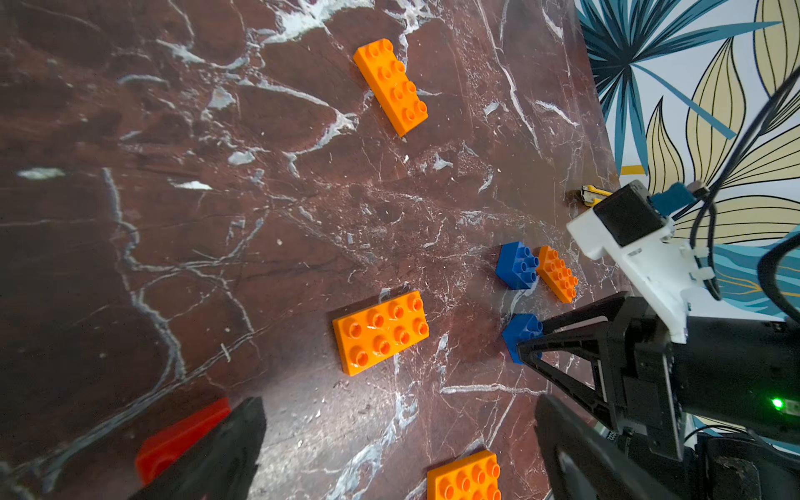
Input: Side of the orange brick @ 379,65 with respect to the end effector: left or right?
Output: left
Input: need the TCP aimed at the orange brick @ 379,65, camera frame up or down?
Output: up
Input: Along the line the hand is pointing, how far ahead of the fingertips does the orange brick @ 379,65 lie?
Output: 184mm
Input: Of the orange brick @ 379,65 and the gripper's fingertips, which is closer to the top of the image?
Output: the orange brick @ 379,65
